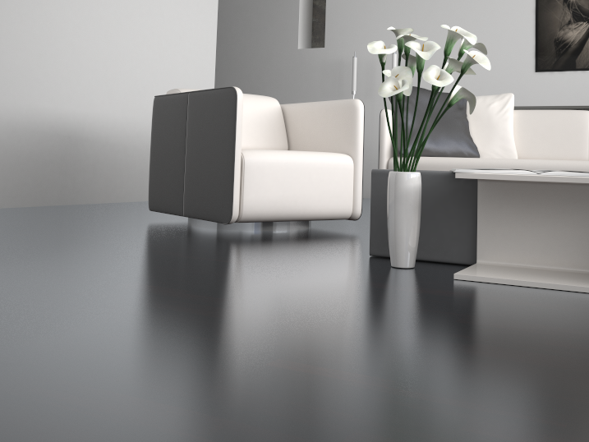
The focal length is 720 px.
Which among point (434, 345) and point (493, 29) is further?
point (493, 29)

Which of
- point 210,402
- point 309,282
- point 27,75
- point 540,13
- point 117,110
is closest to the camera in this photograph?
point 210,402

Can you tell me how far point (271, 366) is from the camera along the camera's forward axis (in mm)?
1239

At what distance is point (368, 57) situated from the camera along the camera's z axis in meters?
6.87

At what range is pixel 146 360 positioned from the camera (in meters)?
1.26

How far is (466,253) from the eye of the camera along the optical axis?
8.18ft

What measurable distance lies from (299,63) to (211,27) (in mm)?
1487

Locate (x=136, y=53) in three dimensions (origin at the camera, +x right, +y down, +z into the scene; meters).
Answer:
(-1.17, -1.22, 5.24)

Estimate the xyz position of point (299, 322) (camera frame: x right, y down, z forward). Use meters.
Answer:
(0.01, 0.21, 1.57)

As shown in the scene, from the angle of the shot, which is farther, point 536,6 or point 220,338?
point 536,6

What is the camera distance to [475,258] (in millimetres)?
2482

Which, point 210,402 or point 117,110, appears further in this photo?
point 117,110

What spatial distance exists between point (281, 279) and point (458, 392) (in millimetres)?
1016

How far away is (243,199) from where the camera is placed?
10.6 ft

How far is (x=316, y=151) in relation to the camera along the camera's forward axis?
3.84 metres

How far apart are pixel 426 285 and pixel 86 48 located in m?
3.53

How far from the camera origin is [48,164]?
4656 mm

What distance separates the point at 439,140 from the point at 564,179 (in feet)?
7.41

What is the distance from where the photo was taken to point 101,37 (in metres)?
4.92

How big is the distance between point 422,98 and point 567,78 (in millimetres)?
2283

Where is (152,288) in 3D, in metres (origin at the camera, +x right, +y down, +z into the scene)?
(-0.36, 0.17, 1.91)

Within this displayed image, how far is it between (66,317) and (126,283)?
41 centimetres

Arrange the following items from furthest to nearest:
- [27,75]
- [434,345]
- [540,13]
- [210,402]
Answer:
[540,13] > [27,75] > [434,345] > [210,402]
